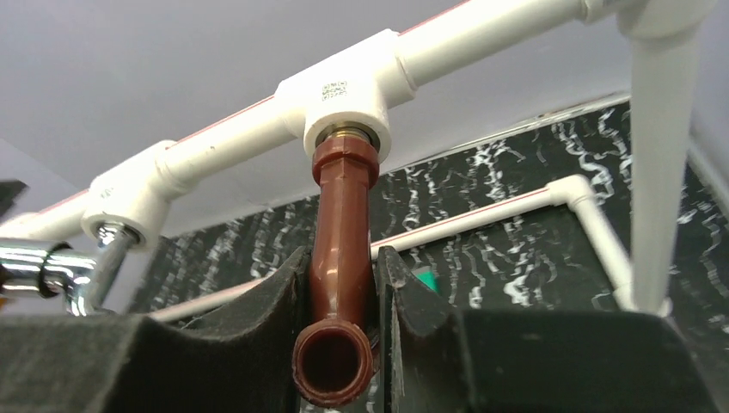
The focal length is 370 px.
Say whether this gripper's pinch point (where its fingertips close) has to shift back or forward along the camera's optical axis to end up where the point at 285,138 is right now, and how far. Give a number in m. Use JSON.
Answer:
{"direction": "forward", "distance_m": 0.040}

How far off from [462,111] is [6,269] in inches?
24.09

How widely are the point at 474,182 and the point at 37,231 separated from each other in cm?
54.2

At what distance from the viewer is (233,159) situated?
0.201m

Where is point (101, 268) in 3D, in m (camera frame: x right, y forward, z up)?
(-0.132, 0.184, -0.029)

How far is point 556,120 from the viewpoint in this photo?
611mm

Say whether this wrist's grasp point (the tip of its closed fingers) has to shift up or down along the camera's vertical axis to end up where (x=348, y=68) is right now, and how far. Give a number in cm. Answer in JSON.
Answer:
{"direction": "up", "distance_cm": 7.9}

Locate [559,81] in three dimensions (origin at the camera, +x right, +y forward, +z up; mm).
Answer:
(311, 593, 207)

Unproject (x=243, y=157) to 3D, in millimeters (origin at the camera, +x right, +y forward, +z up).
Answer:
(-66, 201, 28)

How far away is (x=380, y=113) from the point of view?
152 mm

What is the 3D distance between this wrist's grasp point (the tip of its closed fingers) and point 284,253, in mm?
597

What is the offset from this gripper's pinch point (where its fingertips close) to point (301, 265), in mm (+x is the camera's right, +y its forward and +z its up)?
(-13, -29, 0)

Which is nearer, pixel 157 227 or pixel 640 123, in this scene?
pixel 640 123

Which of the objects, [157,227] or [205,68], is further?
[205,68]

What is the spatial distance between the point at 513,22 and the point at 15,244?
0.847 feet

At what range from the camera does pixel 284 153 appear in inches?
28.93

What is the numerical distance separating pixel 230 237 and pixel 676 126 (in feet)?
2.675

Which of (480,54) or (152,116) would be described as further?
(152,116)

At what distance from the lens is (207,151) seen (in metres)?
0.199

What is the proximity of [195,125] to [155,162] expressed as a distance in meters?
0.553

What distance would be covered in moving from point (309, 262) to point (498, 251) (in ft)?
1.449

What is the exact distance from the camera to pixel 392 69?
0.158 metres

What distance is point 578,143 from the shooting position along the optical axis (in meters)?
0.563

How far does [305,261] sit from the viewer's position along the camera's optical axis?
12.4cm

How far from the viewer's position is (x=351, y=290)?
0.117 metres

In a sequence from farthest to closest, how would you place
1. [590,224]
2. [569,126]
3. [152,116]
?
[152,116]
[569,126]
[590,224]

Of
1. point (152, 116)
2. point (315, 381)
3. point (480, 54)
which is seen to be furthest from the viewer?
point (152, 116)
